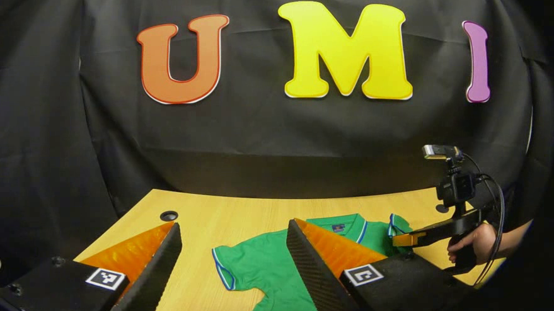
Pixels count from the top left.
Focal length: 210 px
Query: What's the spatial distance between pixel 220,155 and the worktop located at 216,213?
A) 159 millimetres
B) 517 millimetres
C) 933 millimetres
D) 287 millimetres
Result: A
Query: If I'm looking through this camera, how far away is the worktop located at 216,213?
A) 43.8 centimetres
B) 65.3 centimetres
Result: A
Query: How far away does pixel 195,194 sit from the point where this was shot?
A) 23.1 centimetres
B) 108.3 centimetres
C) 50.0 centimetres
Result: C
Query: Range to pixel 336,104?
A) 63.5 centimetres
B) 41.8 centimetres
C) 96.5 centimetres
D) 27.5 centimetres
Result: B
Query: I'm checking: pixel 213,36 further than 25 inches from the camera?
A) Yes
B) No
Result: B
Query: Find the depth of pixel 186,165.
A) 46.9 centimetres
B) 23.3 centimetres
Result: A
